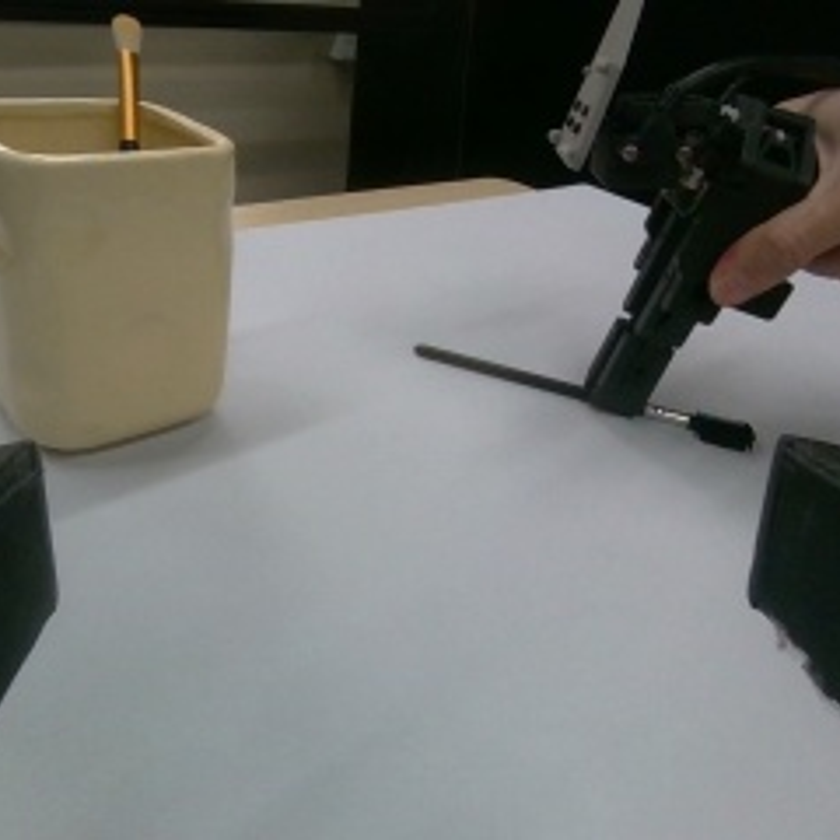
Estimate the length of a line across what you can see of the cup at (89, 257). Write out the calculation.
Real span ≈ 13.5 cm
Opposite edges: (89, 99), (89, 446)
Span in the image = 446 - 99 = 347 px
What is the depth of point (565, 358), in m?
0.40
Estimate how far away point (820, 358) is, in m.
0.44
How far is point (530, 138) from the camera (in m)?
1.41
